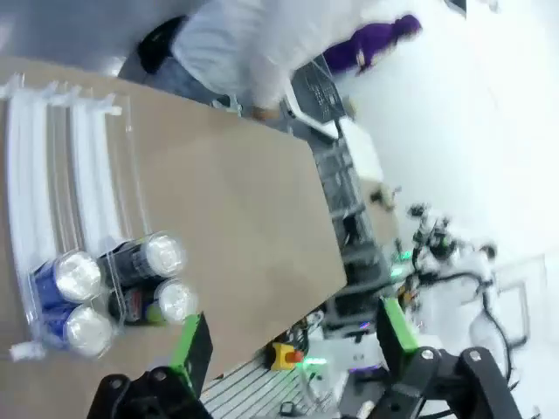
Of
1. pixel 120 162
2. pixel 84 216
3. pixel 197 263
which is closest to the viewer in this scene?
pixel 84 216

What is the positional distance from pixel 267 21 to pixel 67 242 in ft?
2.181

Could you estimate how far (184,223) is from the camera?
590 millimetres

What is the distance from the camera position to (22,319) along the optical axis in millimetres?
284

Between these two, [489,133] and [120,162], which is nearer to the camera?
[120,162]

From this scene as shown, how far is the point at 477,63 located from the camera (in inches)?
115.14

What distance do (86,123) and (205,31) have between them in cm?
47.3

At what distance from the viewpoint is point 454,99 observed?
10.318 ft

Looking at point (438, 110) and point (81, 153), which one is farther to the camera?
point (438, 110)

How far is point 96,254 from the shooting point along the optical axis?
15.91 inches

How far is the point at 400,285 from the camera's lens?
264.0cm

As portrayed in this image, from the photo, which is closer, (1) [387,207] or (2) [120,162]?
(2) [120,162]

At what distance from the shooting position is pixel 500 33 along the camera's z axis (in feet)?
8.875

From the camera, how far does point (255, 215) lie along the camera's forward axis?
801mm

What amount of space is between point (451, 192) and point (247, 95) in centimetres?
320.9

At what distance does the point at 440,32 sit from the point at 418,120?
118.2cm

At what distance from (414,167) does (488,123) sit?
3.509ft

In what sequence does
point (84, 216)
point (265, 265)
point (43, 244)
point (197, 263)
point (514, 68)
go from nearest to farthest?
1. point (43, 244)
2. point (84, 216)
3. point (197, 263)
4. point (265, 265)
5. point (514, 68)

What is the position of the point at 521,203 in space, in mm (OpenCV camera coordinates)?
(2790, -128, 2921)

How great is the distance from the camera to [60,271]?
0.786 feet

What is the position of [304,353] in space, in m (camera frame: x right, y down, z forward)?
(0.083, 0.475, 1.020)

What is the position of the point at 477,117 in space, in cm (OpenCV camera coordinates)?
(227.1, -112.3, 305.2)

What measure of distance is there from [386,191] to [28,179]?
272.5 cm
